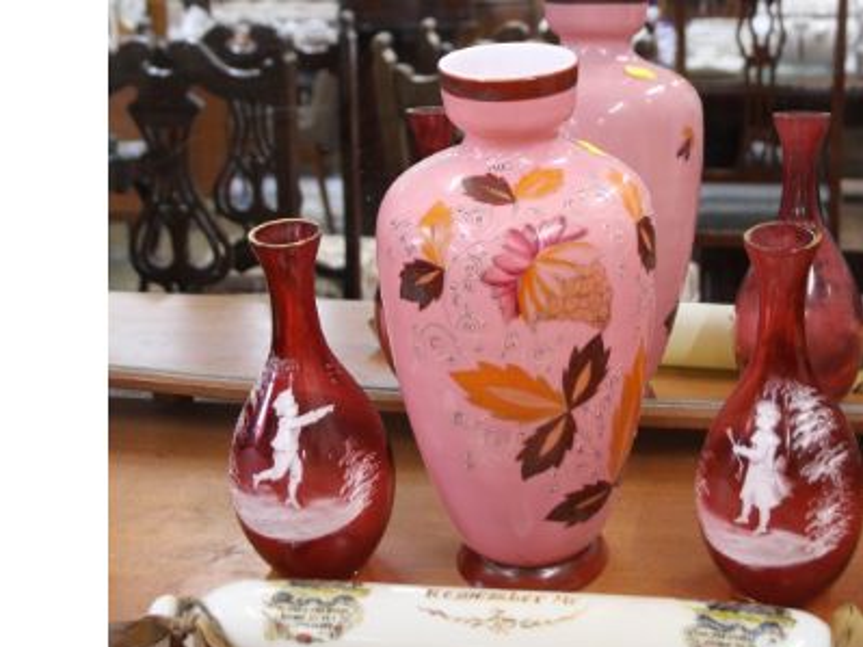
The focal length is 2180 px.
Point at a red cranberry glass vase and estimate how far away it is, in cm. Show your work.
Location: (779, 446)
Endpoints: (779, 221), (779, 602)
Size in the image = 602 − 221 = 381 px
Physical size ≈ 19.8 cm
Depth = focal length × physical size / size in the image = 2180 × 19.8 / 381 = 113.3 cm
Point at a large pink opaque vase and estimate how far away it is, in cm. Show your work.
Location: (520, 317)
Endpoints: (502, 44), (533, 585)
Size in the image = √((533 − 502)² + (585 − 44)²) = 542 px
Physical size ≈ 28.1 cm
Depth = focal length × physical size / size in the image = 2180 × 28.1 / 542 = 113.0 cm
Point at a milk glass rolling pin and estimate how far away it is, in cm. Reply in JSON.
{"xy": [528, 639], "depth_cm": 111.5}
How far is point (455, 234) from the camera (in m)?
1.112
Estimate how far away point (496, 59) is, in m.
1.139
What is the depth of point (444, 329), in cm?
112.5
